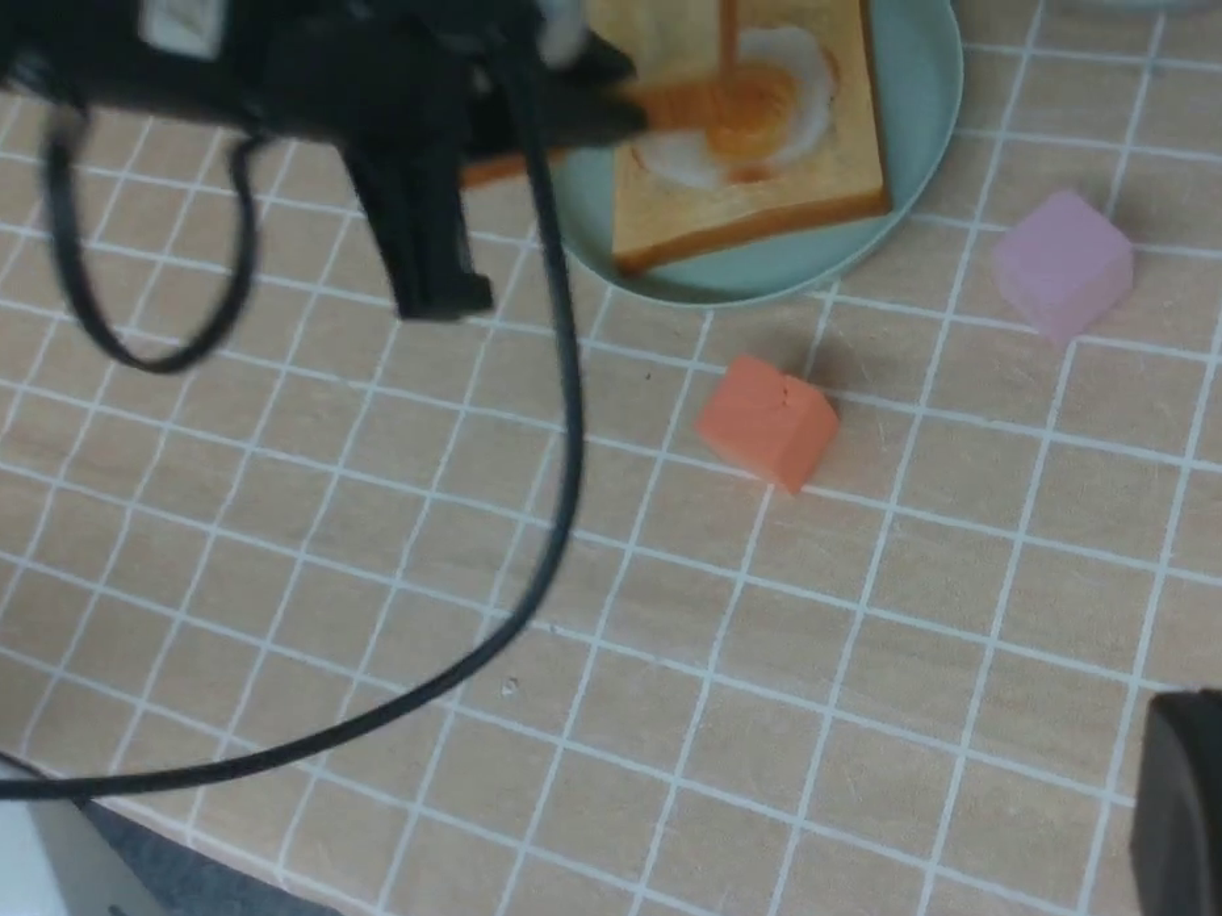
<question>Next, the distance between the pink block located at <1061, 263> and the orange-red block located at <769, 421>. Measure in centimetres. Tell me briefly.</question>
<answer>Straight line: 11.6 cm.</answer>
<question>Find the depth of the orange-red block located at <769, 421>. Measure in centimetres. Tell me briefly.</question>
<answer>Around 42.8 cm.</answer>
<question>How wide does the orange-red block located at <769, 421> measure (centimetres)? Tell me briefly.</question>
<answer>Maybe 4.8 cm.</answer>
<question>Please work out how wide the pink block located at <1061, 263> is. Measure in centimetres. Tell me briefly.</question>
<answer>Just about 4.4 cm.</answer>
